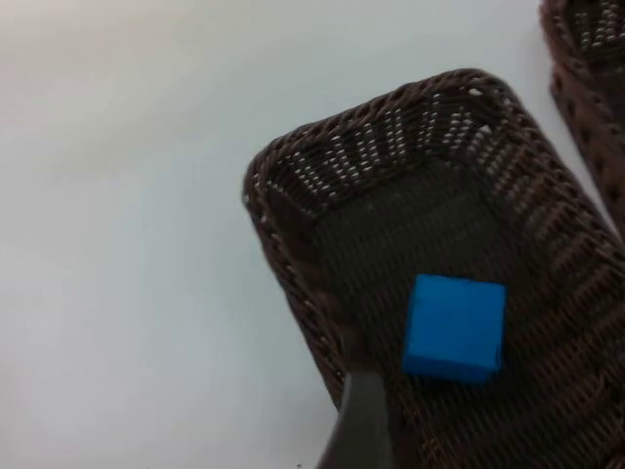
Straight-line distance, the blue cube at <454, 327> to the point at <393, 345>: 6 cm.
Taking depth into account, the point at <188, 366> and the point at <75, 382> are 7 cm apart.
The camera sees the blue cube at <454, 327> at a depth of 33 cm.
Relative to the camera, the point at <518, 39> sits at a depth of 50 cm.
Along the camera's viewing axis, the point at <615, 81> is 46 cm out.
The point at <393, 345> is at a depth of 38 cm.
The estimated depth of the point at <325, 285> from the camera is 38 cm.
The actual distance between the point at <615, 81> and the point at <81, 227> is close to 41 cm.
